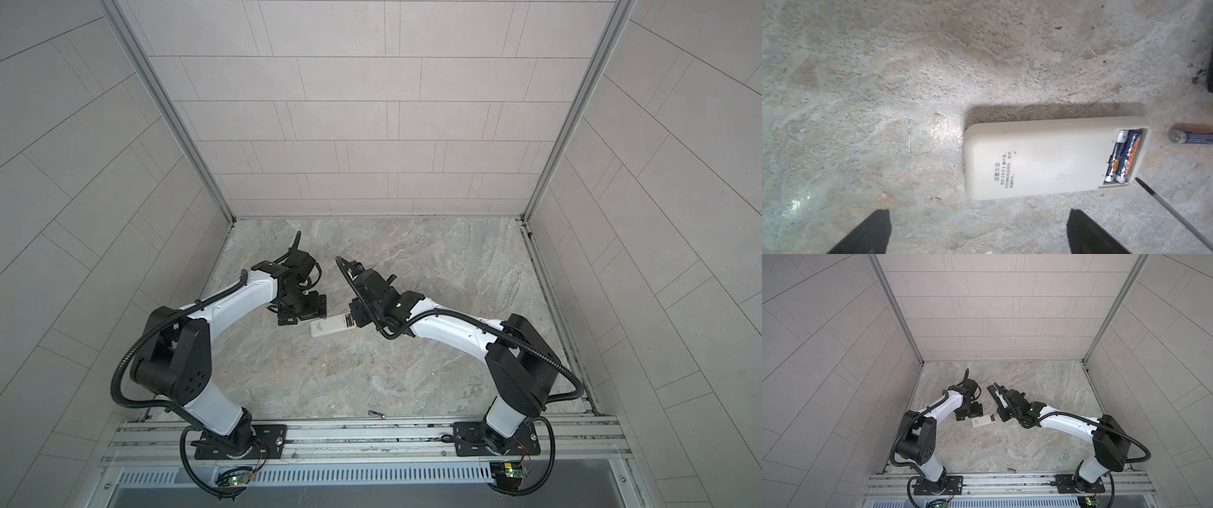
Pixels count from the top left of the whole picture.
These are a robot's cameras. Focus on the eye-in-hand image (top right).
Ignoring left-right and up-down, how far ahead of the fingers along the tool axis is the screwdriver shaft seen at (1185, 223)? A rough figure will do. I'd say 7 centimetres.
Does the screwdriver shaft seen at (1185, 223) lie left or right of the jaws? right
